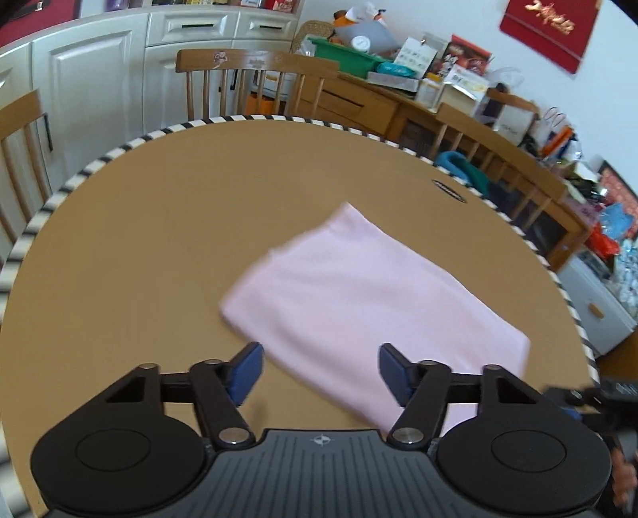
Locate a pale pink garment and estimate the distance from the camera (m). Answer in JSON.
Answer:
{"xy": [359, 295], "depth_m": 0.283}

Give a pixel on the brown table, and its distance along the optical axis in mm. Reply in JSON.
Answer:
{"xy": [159, 238], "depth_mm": 265}

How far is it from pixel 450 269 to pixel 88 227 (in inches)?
17.21

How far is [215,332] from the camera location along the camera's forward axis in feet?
0.727

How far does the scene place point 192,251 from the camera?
0.266 m

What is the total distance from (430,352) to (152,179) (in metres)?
0.379

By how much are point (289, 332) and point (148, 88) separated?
0.986 meters

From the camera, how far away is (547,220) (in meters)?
0.777

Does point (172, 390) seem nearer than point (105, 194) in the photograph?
Yes

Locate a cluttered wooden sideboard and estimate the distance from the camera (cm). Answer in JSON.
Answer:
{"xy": [379, 92], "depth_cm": 81.1}

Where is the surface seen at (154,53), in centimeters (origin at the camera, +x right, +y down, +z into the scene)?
(-53.9, -71.9, 62.0)

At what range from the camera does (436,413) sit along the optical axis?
0.220 ft

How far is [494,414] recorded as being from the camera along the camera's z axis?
0.061 m

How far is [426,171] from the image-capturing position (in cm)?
55.8

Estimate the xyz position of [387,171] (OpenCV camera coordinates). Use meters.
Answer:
(0.115, -0.191, 0.495)

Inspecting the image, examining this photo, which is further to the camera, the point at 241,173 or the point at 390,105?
the point at 390,105

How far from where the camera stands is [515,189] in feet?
2.474

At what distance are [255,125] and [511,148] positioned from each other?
0.711 meters

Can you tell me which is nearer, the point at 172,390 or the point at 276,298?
the point at 172,390

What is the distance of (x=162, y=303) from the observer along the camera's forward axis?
0.729 feet
